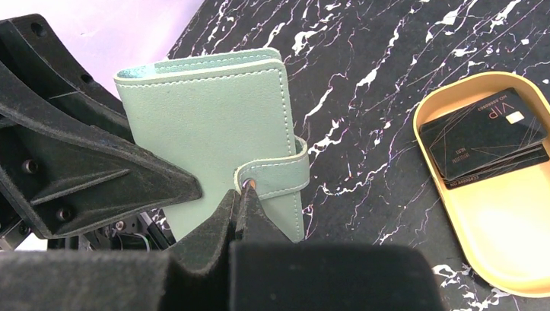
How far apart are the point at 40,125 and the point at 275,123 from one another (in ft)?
0.327

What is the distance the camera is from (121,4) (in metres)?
0.571

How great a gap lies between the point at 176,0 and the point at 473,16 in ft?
1.673

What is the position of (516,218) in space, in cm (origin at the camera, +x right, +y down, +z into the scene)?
(21.3, 5.6, 30.0)

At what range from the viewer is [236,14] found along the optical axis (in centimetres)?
56.6

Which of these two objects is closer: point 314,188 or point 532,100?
point 532,100

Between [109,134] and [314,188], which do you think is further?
[314,188]

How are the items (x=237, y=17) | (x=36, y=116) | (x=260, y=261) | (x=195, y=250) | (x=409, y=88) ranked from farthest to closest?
(x=237, y=17)
(x=409, y=88)
(x=36, y=116)
(x=195, y=250)
(x=260, y=261)

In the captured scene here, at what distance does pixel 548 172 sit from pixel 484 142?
0.057 meters

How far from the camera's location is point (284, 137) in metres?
0.148

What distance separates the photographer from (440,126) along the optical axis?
0.329 m

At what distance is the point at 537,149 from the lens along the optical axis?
300mm

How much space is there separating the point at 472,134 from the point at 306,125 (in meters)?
0.187

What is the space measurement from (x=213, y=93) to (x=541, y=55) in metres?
0.355

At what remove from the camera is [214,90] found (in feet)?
0.444

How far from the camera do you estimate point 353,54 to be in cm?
43.4

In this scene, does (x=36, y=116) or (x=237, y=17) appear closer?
(x=36, y=116)

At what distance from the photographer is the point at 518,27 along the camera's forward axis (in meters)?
0.352

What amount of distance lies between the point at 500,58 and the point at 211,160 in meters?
0.342

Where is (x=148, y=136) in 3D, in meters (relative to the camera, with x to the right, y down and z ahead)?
(-0.059, -0.009, 0.151)

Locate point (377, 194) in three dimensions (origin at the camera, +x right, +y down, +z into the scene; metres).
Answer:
(0.111, 0.042, 0.365)

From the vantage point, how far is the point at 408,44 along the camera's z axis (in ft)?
1.322

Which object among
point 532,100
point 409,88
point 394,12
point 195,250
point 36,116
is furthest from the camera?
point 394,12
